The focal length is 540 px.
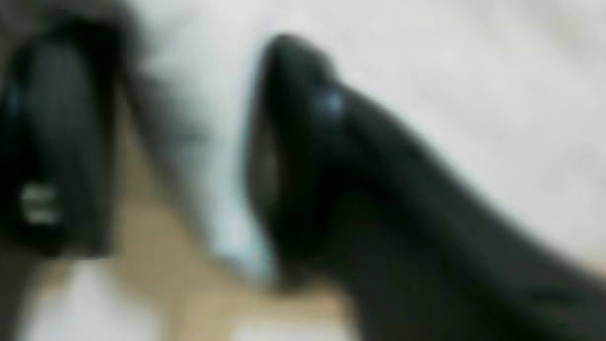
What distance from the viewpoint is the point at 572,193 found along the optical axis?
0.560 ft

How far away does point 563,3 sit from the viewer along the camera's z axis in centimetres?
15.2

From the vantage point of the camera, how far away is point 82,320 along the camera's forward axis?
138mm

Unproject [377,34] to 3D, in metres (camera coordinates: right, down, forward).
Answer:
(0.018, -0.035, 0.140)

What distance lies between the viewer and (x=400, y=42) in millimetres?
142

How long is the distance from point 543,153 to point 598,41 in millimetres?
33

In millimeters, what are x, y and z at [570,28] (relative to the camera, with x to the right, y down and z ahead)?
(69, -38, 156)

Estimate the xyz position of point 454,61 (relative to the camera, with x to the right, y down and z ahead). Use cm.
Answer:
(3.8, -2.9, 14.8)

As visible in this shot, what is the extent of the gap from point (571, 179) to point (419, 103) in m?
0.05

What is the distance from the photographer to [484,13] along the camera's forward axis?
14.6 centimetres

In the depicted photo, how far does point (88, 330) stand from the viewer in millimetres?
139

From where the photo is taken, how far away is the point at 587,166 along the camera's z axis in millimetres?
170

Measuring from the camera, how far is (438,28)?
144 millimetres

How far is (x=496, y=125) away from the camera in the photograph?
0.16 meters
